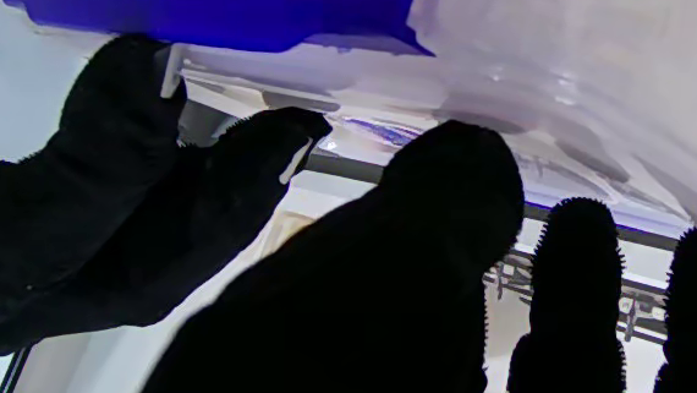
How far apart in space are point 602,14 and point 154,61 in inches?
3.65

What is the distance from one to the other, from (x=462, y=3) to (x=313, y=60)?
0.104 ft

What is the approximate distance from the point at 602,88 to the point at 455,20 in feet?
0.08

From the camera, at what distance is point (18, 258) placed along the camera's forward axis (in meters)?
0.16

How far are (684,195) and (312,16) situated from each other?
7.7cm

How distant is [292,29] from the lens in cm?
10.1

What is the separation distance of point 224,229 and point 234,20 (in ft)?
0.26

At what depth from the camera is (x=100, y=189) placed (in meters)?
0.15

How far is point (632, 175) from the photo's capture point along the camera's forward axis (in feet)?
0.36

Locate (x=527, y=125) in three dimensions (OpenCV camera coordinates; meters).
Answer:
(0.028, -0.011, 0.101)

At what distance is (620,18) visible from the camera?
93mm

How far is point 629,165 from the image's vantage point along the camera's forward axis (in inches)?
4.21

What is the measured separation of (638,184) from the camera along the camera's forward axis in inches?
4.49

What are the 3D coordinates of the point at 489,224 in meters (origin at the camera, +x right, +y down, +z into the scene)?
(0.018, 0.004, 0.085)

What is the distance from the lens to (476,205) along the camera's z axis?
8.3 cm

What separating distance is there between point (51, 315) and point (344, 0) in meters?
0.13

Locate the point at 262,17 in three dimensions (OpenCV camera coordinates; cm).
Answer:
(-1.3, -2.8, 10.7)

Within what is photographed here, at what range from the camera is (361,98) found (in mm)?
121
